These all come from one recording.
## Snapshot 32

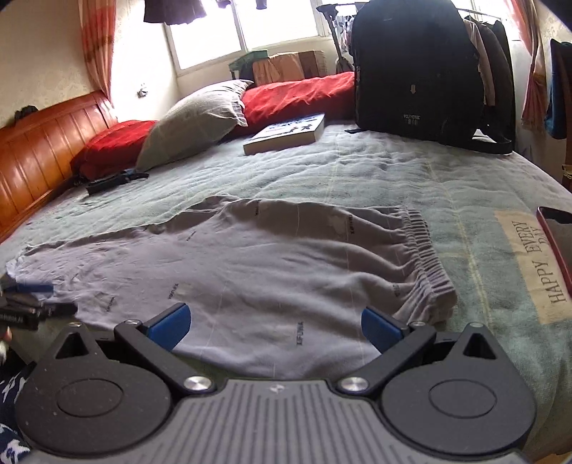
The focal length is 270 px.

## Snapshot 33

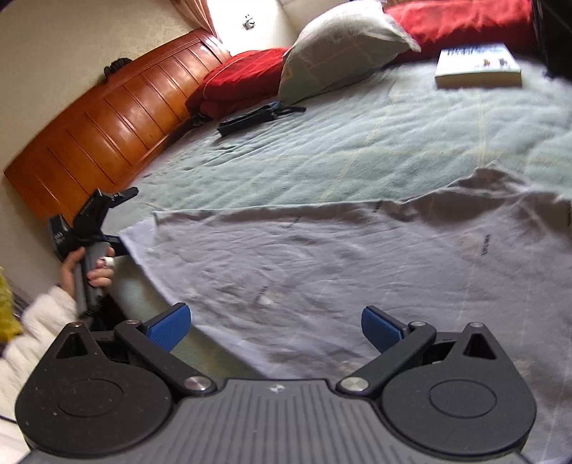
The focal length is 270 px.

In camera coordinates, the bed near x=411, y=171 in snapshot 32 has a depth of 35.2 cm.
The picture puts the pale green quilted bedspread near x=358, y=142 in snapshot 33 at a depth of 33.9 cm.
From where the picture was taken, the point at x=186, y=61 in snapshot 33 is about 122.5 cm away.
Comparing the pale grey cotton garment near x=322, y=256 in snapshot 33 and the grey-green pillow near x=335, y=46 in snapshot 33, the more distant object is the grey-green pillow.
